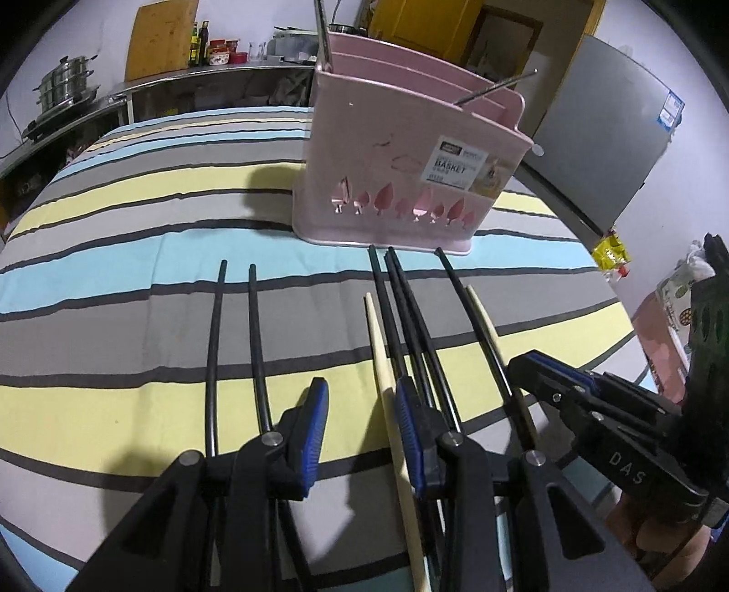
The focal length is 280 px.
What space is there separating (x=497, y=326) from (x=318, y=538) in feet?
0.546

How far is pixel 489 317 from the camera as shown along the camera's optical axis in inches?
7.09

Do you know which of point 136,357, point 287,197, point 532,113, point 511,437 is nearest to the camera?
point 136,357

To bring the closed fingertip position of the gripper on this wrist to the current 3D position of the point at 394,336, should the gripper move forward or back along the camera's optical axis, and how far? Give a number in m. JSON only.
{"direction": "forward", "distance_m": 0.020}

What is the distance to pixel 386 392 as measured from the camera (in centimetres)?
13.1

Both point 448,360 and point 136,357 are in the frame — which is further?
point 448,360

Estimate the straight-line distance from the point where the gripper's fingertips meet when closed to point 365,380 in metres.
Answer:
0.005

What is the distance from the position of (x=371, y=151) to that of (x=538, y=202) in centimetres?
35.5

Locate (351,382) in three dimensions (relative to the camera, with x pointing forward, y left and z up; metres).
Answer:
(0.132, 0.005, -0.034)

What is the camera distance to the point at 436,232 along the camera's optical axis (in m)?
0.196

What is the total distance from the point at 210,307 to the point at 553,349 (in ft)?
0.781

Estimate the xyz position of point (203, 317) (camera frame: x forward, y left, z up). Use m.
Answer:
(0.130, 0.082, -0.002)

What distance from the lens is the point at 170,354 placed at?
0.374 feet

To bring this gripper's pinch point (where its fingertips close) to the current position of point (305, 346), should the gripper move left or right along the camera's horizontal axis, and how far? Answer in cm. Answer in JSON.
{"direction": "left", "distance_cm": 2.7}

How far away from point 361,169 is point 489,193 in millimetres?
94

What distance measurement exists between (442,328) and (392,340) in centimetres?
3.7

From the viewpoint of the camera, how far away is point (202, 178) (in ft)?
0.646

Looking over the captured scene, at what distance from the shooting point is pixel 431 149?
139mm

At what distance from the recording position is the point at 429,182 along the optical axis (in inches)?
6.29

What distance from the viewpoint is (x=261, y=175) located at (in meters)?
0.216

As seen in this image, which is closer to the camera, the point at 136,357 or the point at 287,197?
the point at 136,357

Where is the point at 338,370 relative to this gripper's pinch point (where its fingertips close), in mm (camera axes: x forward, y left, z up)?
(4, 10, 7)

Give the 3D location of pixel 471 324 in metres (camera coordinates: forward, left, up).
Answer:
(0.173, -0.072, -0.007)

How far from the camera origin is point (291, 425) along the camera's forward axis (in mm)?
84

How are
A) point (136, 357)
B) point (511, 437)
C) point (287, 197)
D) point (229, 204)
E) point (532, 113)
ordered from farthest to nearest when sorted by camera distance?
point (532, 113) > point (287, 197) > point (229, 204) > point (511, 437) > point (136, 357)

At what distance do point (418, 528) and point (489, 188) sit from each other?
20.5 centimetres

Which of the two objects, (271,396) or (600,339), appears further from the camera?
(600,339)
